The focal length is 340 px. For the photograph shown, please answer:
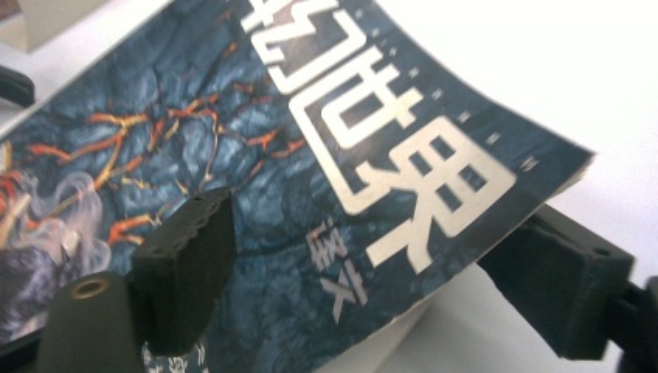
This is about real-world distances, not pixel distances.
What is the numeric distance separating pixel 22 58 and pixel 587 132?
1.397 feet

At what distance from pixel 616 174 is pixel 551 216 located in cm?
10.2

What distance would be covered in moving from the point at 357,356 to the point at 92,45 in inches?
12.90

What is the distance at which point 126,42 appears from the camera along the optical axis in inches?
8.36

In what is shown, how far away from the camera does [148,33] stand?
209 millimetres

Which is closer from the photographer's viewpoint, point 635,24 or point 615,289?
point 615,289

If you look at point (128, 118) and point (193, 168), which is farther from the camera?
point (128, 118)

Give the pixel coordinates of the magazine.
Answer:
(349, 193)

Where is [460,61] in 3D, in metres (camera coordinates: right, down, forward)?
(0.080, -0.075, 0.201)

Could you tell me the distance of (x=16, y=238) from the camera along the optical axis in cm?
16.8

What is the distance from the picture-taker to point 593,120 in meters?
0.16

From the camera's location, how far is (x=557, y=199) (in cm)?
14.6

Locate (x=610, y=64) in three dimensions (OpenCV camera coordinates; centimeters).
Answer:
(15.3, -6.6, 18.1)

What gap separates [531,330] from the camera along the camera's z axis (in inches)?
4.78

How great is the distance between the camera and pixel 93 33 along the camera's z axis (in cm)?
30.0

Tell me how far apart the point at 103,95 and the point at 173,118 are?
2.31 inches

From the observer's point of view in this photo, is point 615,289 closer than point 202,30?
Yes

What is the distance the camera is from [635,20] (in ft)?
0.64
